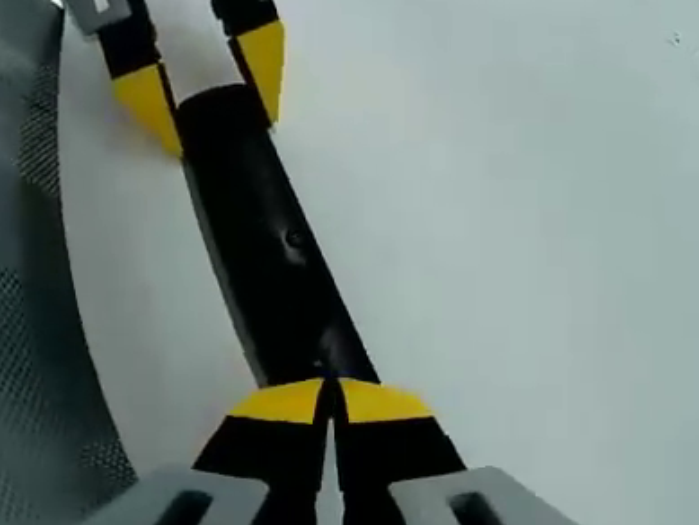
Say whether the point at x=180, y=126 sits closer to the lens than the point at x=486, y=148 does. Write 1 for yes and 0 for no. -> 1
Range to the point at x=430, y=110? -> 18.6 centimetres, roughly.
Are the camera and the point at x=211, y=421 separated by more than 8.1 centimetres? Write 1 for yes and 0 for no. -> 1
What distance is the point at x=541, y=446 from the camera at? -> Around 14.9 centimetres.
